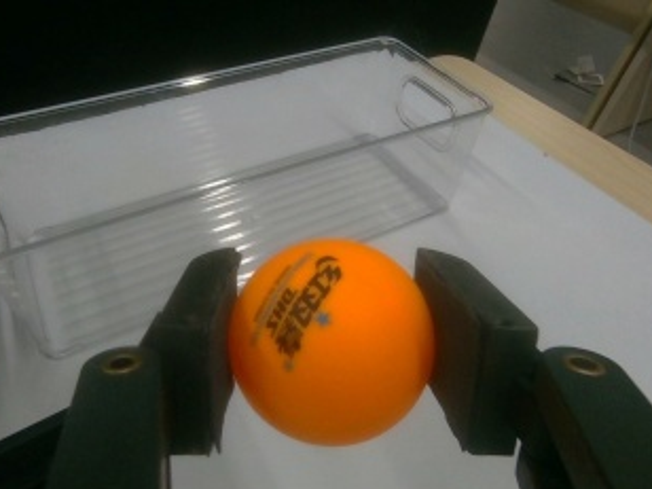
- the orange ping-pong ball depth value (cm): 7.4
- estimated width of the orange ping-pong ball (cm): 3.5
